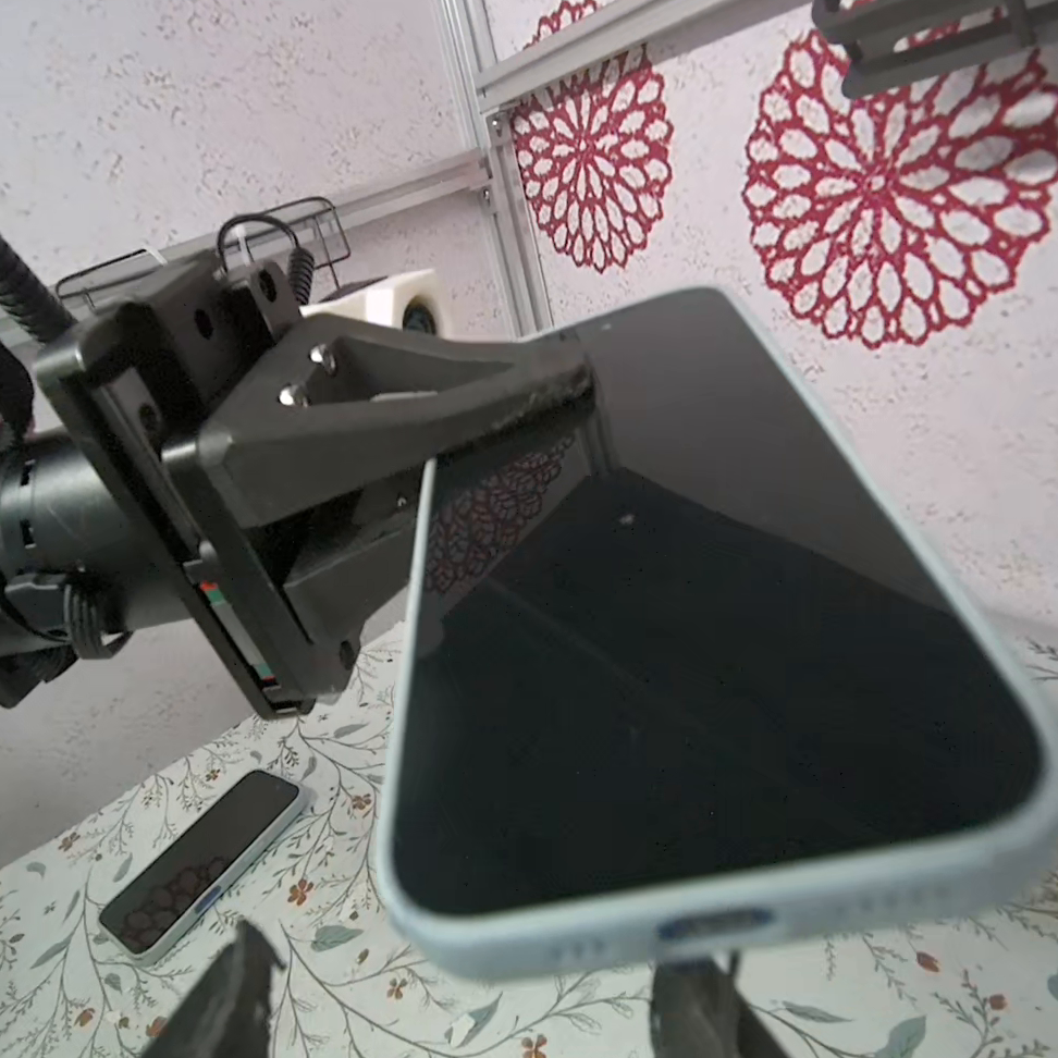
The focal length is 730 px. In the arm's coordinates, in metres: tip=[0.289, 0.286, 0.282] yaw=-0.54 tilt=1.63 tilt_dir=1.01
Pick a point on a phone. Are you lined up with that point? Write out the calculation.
Phone: pixel (706, 656)
Where the gripper would land if lowered vertically: (469, 987)
Error right in the image ≈ 0.039 m
Error up in the image ≈ 0.009 m
Image right, in the arm's axes = (cos(yaw), sin(yaw)) = (cos(-0.54), sin(-0.54)) = (0.858, -0.514)
Image up, in the arm's axes = (-sin(yaw), cos(yaw)) = (0.514, 0.858)
Move = error right × image right + error up × image up = 0.039 × (0.858, -0.514) + 0.009 × (0.514, 0.858) = (0.038, -0.012) m
Target = tip + move = (0.289, 0.286) + (0.038, -0.012) = (0.327, 0.274) m
Length of the move = √(0.038² + (-0.012)²) = 0.040 m
Lined up (within 0.02 m)? 0.040 ≥ 0.02, so no
